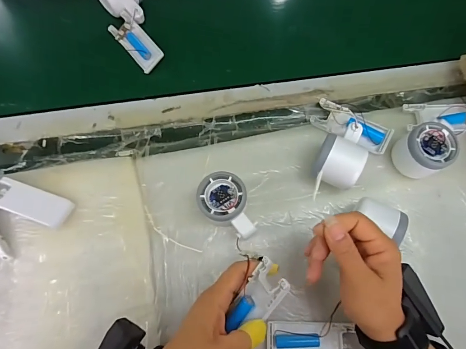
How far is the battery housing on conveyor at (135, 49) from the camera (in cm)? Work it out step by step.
Edge pixels: (109, 25), (150, 73)
Actual size ≈ 9.5 cm
Size in the image = √((150 − 109)² + (73 − 25)²) = 63 px
Focal length ≈ 310 px
Depth = focal length × actual size ÷ size in the image = 310 × 9.5 ÷ 63 = 46.7 cm
